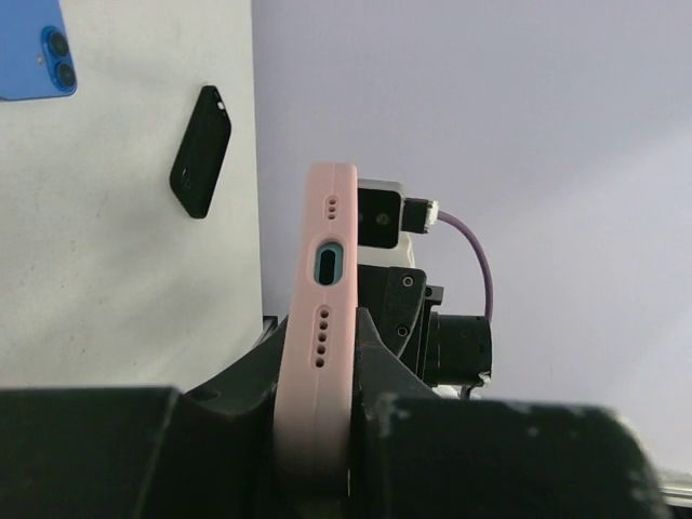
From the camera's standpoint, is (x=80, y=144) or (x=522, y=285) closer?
(x=80, y=144)

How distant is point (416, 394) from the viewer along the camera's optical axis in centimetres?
7.6

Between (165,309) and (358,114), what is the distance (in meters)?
0.45

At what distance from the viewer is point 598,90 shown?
654mm

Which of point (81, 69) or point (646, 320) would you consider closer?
point (81, 69)

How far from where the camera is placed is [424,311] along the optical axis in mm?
265

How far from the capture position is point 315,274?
0.319ft

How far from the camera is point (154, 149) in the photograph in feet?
1.32

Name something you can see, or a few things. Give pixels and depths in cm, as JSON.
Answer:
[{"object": "charging port", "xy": [327, 263], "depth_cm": 10.1}]

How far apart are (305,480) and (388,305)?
0.17 meters

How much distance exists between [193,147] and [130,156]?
10.3 centimetres

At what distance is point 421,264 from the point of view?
0.78 m

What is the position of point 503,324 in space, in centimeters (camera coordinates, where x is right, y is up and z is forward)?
(30.0, -11.4, 79.7)

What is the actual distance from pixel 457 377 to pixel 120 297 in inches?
11.24

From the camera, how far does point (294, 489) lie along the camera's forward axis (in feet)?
0.25

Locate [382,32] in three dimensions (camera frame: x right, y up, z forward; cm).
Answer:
(6.0, 36.3, 66.3)

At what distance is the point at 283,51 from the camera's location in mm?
688

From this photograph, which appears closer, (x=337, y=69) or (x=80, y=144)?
(x=80, y=144)
